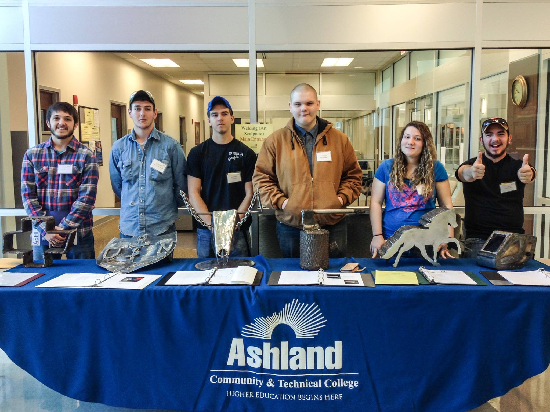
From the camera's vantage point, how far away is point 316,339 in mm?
1829

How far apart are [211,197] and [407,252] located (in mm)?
1247

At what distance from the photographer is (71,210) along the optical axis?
8.39ft

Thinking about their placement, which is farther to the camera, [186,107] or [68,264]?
[186,107]

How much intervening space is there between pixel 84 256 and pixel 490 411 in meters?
2.47

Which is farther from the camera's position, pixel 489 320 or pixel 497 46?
pixel 497 46

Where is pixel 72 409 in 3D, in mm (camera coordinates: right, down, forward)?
(-1021, 1025, 2121)

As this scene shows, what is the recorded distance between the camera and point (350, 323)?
1.82m

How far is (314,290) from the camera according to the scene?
182 cm

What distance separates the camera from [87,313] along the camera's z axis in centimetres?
185

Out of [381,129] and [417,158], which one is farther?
[381,129]

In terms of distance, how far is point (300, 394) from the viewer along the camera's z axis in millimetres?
1813

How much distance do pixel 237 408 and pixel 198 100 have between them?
272 centimetres

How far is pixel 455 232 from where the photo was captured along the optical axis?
308cm

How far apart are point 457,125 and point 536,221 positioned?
102 cm

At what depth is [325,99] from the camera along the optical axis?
404 centimetres

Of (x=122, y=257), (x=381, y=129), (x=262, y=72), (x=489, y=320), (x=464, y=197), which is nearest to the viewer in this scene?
(x=489, y=320)

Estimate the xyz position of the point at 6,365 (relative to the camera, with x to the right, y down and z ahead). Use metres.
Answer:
(-1.65, 0.98, 2.58)

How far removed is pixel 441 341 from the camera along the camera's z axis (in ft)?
5.94

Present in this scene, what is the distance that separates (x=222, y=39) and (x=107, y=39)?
2.89 feet

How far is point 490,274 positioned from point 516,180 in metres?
0.76

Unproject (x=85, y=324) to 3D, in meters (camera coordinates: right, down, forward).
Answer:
(-0.84, 0.53, 1.86)

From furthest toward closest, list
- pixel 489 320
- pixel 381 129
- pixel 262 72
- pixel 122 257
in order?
pixel 381 129 → pixel 262 72 → pixel 122 257 → pixel 489 320
